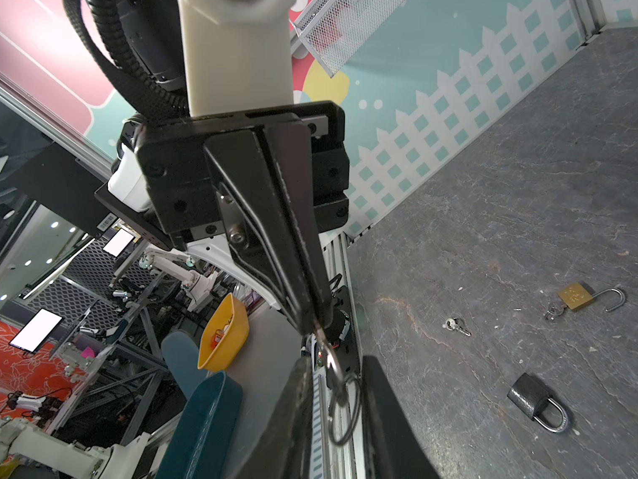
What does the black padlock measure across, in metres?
0.030m
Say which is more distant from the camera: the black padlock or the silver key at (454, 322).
the silver key
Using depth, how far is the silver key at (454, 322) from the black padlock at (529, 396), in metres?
0.126m
